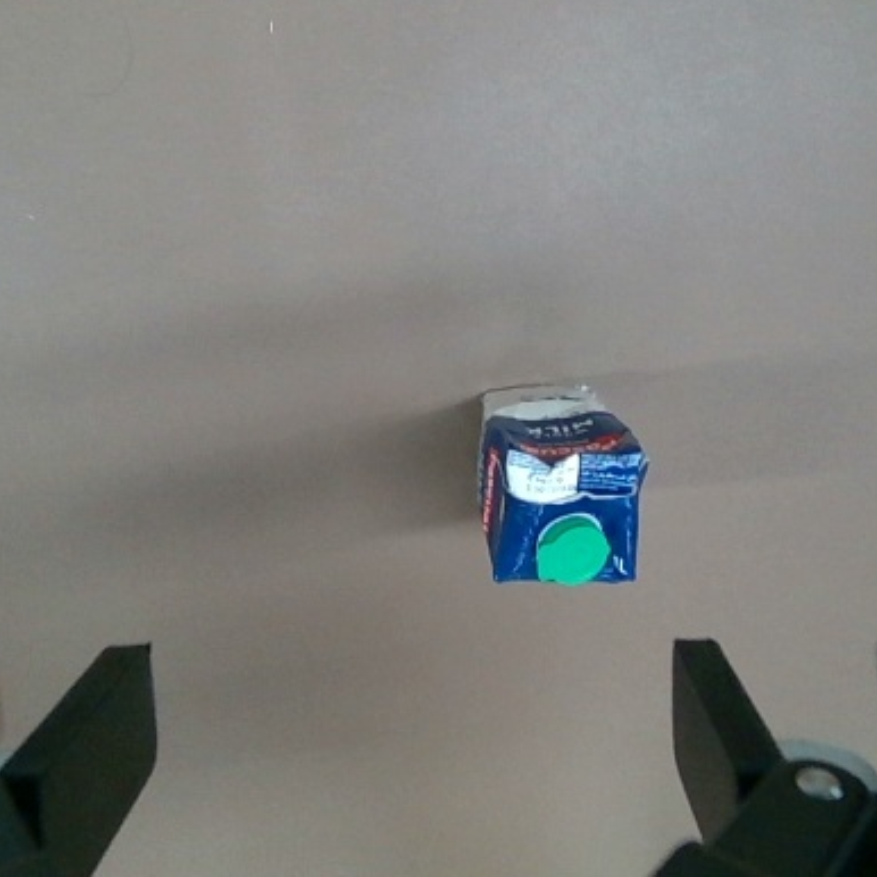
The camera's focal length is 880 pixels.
Horizontally, the green cap @ (573, 548) is offset from the gripper to the right.
The camera's distance to the green cap @ (573, 548) comes out to 40.1 cm.
